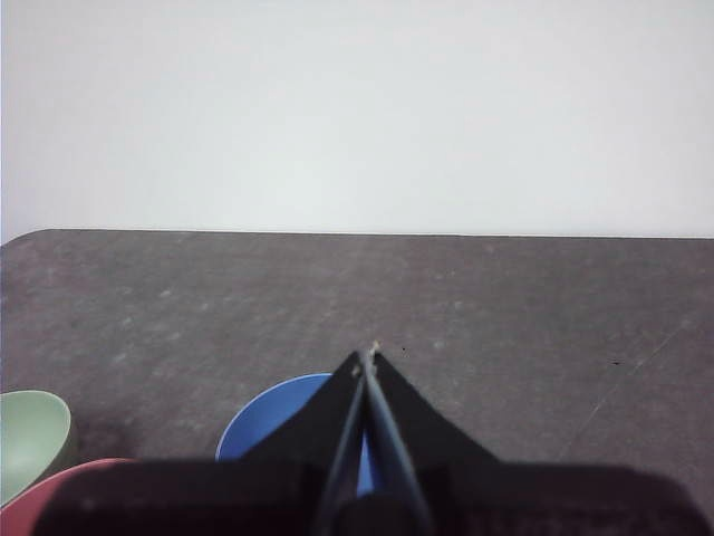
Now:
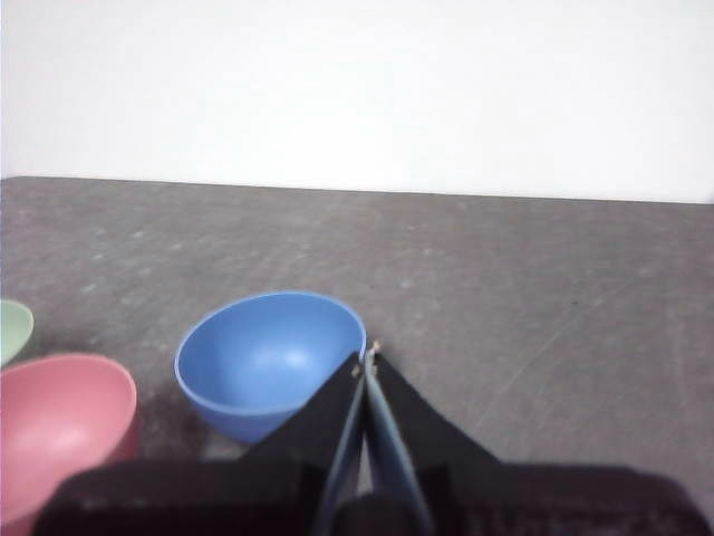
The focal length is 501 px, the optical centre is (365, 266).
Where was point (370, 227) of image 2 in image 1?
[397, 277]
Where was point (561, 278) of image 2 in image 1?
[600, 334]
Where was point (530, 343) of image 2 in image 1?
[574, 414]
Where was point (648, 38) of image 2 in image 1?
[677, 75]
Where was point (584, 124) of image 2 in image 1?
[612, 162]
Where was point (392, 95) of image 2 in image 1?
[413, 140]
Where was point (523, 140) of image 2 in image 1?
[550, 179]
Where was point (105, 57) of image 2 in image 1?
[125, 113]
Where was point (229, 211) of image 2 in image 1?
[253, 263]
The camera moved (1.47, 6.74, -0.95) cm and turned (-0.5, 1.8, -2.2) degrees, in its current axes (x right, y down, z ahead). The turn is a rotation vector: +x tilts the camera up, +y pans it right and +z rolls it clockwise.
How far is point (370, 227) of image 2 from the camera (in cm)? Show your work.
Same point in image 1: (397, 277)
Lens distortion: small
Corrected for the turn = (397, 277) rotated by (0.5, -1.8, 2.2) degrees = (381, 274)
Shift in y = 274 - 227 = 47 px
Pixels from centre = 274 - 266 = 8 px
Depth = (focal length * move down - pixels from centre * move ahead) / shift = (501 * 6.74 - 8 * (-0.95)) / 47 = (3376.74 - (-7.6)) / 47 = 3384.34 / 47 = 72.0 cm
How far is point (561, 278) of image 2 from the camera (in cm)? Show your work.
Same point in image 1: (600, 334)
Lens distortion: small
Corrected for the turn = (600, 334) rotated by (0.5, -1.8, 2.2) degrees = (578, 337)
Shift in y = 337 - 278 = 59 px
Pixels from centre = 337 - 266 = 71 px
Depth = (focal length * move down - pixels from centre * move ahead) / shift = (501 * 6.74 - 71 * (-0.95)) / 59 = (3376.74 - (-67.45)) / 59 = 3444.19 / 59 = 58.4 cm
